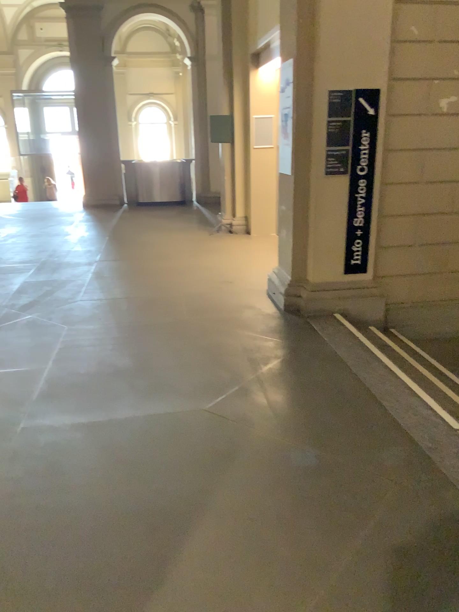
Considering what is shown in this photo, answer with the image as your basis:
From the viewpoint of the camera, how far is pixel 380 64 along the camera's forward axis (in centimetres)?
399

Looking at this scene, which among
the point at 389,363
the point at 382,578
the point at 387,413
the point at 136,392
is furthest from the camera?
the point at 389,363

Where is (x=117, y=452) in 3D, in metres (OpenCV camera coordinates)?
(-0.56, 0.77, 2.56)

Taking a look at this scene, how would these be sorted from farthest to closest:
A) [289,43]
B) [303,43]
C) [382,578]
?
[289,43], [303,43], [382,578]

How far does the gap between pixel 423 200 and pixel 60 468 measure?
12.1 ft

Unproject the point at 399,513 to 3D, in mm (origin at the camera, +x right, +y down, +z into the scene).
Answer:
(709, 892, 2113)

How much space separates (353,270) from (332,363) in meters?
1.26

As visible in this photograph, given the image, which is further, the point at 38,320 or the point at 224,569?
the point at 38,320

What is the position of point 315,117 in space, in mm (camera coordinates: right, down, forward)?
(689, -1442, 4027)

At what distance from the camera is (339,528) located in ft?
6.70

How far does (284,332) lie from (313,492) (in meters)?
1.92

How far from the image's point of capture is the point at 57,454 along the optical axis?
2557 millimetres

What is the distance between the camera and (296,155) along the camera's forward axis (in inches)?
172

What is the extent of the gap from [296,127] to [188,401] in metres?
2.54

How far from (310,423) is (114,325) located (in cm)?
212

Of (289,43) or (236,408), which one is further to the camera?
(289,43)

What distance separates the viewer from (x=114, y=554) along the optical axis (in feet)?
6.34

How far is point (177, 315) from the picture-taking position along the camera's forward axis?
14.7 ft

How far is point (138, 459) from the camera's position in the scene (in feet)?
8.20

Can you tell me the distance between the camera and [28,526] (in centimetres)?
209

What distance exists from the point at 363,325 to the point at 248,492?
7.98 feet

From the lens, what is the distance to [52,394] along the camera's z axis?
315 cm

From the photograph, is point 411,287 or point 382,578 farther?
point 411,287
